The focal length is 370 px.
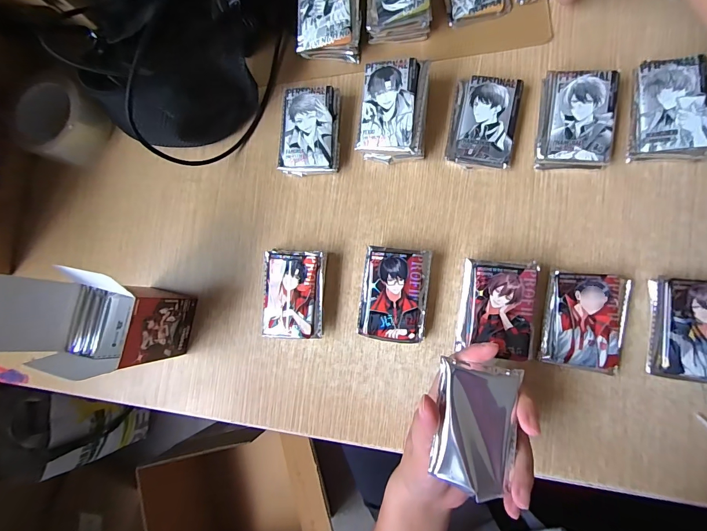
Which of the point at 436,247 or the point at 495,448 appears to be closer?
the point at 495,448

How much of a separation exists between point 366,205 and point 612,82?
254 millimetres

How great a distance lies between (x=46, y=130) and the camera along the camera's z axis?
401 millimetres

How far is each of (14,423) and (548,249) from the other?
0.968m

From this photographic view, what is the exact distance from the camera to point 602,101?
34.0 cm

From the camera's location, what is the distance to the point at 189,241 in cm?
41.4

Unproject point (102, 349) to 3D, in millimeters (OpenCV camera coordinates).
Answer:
(-225, 76, 329)

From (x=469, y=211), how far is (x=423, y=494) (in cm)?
26.6

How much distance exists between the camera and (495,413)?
274mm

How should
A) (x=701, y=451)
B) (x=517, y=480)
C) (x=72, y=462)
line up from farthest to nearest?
(x=72, y=462), (x=701, y=451), (x=517, y=480)

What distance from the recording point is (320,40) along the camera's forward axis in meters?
0.376

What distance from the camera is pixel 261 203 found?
1.354 feet

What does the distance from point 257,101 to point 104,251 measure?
0.243 metres

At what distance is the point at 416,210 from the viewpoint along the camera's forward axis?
0.388 m

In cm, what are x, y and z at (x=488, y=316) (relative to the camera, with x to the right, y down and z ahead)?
(12.3, 4.7, 33.4)

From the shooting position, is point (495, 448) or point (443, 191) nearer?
point (495, 448)

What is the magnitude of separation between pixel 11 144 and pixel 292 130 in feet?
1.016

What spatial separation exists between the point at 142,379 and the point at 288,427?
0.166 m

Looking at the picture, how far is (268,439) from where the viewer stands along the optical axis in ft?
2.976

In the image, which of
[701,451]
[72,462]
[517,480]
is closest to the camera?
[517,480]

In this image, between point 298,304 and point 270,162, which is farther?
point 270,162

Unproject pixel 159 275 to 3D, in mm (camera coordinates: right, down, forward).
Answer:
(-219, 11, 414)

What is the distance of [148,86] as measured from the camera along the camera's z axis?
357mm
